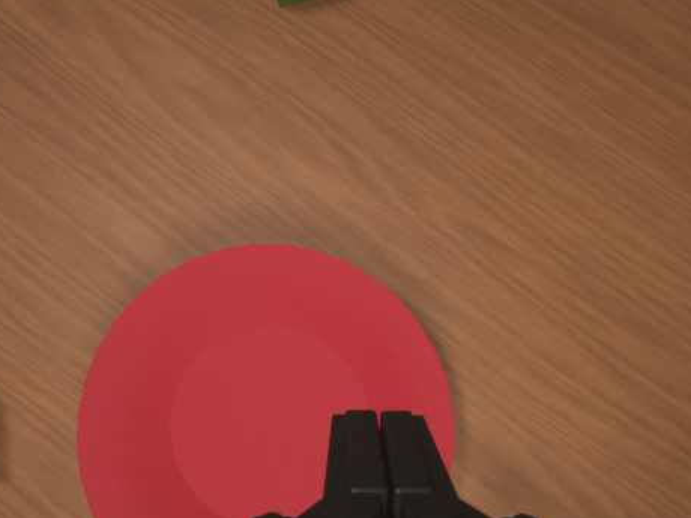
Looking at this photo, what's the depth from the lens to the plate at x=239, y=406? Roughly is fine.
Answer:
27 centimeters.
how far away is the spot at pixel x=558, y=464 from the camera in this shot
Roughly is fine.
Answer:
27 centimeters.
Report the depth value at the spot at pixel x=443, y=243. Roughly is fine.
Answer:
28 centimeters.
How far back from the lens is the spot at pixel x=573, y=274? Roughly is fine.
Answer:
28 centimeters.
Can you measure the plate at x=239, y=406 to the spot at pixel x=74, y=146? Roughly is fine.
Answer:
16 centimeters.
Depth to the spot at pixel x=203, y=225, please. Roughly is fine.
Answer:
29 centimeters.
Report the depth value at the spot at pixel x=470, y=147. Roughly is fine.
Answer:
29 centimeters.
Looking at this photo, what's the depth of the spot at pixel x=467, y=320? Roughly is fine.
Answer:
28 centimeters.
